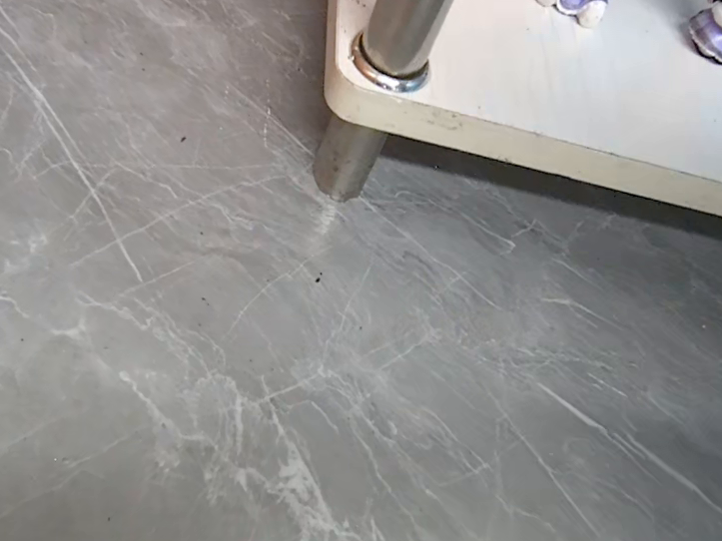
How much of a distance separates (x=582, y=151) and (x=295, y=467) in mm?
155

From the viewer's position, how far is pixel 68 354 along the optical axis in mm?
221

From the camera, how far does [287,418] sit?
23.6cm

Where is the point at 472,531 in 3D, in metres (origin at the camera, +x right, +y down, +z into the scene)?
(0.038, 0.087, 0.237)

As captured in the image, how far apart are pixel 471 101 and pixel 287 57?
0.117 m

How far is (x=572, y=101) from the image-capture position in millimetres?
276

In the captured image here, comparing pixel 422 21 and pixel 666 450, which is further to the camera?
pixel 666 450

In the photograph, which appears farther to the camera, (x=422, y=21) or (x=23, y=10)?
(x=23, y=10)

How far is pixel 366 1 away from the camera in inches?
10.52

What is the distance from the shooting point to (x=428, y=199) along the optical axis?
12.38 inches

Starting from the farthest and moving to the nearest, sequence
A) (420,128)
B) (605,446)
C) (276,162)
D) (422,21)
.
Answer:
(276,162) > (605,446) > (420,128) > (422,21)

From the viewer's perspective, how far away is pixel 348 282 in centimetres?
27.4

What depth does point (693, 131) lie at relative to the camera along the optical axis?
29.2cm

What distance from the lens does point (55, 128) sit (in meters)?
0.267

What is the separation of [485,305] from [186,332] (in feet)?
0.421

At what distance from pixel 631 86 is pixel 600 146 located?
0.151ft

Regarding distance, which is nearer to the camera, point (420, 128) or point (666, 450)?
point (420, 128)

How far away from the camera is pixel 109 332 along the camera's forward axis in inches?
9.05

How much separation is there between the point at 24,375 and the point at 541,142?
7.90 inches

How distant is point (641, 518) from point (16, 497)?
0.224 meters

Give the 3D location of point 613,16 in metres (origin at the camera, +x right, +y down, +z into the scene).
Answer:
(0.114, -0.108, 0.321)

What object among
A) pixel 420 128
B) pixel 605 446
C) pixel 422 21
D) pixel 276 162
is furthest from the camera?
pixel 276 162

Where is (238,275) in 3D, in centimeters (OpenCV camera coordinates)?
(-4.9, 0.2, 25.9)
